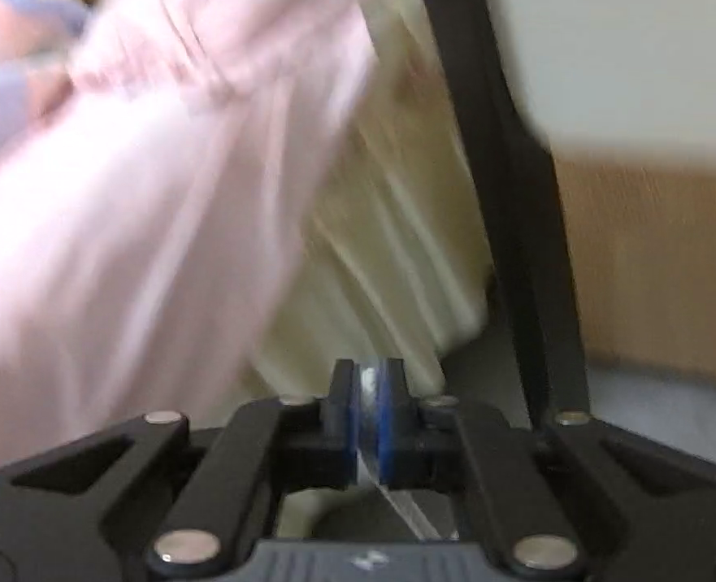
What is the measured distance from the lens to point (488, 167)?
235 mm

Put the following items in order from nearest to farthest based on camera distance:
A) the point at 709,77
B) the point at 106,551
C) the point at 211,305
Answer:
the point at 106,551
the point at 709,77
the point at 211,305

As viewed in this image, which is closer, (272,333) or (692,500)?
(692,500)

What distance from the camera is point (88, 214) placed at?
45.2cm

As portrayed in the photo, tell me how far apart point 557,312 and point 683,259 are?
388 mm

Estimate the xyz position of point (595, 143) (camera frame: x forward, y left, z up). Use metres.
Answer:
(0.205, -0.087, 0.052)

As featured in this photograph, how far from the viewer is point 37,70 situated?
2.887 ft

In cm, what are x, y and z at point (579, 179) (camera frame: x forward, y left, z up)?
(59.2, -22.9, 11.2)

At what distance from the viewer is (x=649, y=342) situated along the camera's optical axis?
2.299ft

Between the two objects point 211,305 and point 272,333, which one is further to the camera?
point 272,333

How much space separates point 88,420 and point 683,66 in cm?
44.1

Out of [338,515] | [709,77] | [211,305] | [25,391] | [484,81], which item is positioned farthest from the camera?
[338,515]

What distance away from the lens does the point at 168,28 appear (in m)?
0.611

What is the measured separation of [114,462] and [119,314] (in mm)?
388

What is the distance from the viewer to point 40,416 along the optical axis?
1.329 ft

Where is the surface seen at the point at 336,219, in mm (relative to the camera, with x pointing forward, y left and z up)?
(591, 21, 70)

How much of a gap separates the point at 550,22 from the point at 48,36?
45.63 inches

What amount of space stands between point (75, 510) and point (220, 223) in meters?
0.446

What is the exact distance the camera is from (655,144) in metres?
0.188

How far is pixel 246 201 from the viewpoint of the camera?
51.0 cm

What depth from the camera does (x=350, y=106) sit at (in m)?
0.576

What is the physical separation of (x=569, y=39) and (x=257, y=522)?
182 mm

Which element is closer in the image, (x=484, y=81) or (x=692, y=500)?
(x=692, y=500)
